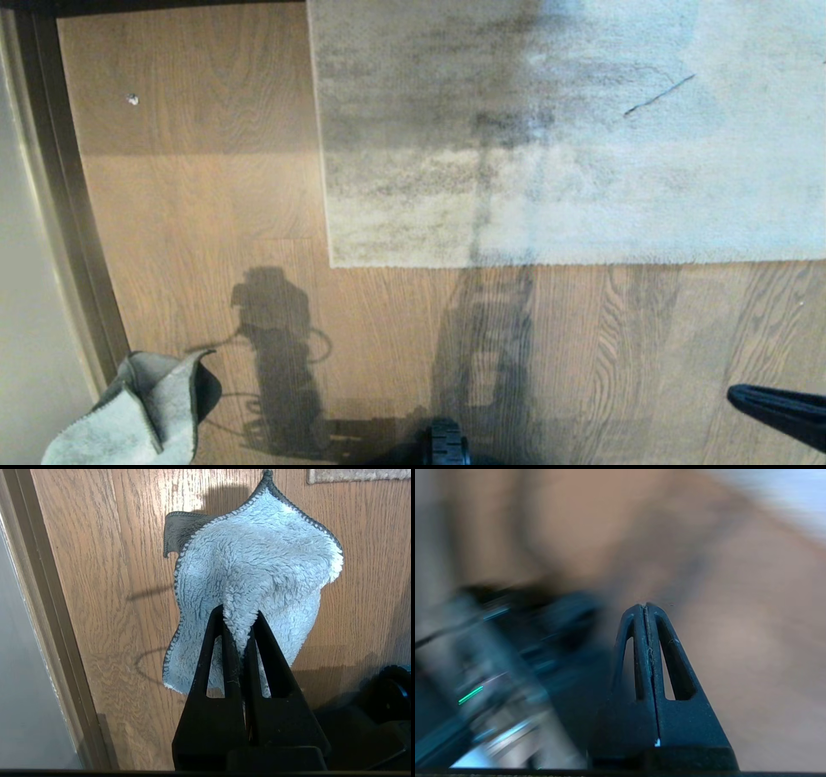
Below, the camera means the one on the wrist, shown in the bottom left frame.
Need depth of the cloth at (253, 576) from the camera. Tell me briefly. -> About 125 millimeters.
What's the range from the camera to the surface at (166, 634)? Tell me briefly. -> 507 millimeters from the camera.
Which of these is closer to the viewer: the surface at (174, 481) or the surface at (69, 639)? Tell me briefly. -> Closer: the surface at (174, 481)
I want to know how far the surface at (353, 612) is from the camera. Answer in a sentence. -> It's 483 millimeters away.
